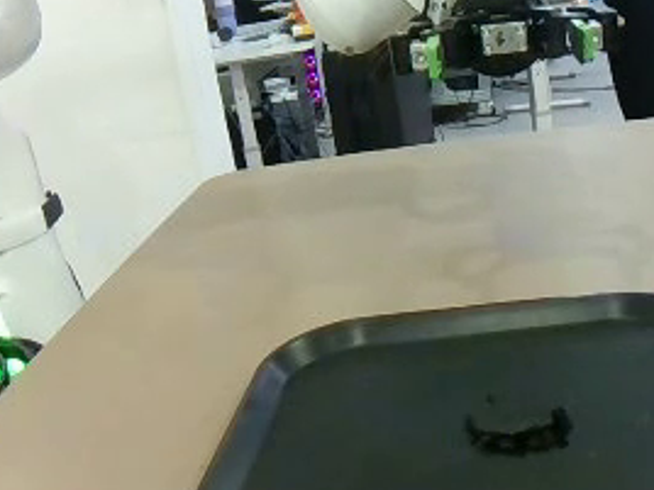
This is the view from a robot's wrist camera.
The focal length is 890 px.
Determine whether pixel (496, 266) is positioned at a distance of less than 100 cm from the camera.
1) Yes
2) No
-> 1) Yes
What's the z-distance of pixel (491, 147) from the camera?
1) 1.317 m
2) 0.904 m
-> 2) 0.904 m
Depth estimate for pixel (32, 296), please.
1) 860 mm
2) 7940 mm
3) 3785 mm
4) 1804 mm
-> 1) 860 mm
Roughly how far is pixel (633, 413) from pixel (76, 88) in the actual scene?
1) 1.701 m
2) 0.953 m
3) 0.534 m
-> 1) 1.701 m
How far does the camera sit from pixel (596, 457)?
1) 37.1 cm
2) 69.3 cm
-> 1) 37.1 cm
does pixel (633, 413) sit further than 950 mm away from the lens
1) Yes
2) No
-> 2) No
